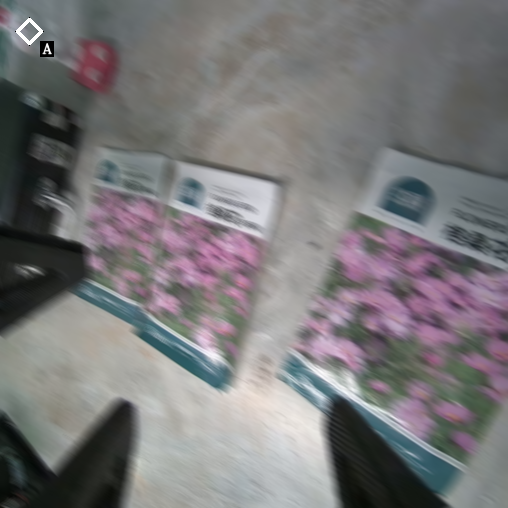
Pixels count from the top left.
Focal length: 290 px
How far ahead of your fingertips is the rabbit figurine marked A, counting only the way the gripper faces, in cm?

30.9

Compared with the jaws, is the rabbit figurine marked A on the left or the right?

left

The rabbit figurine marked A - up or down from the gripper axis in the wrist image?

up

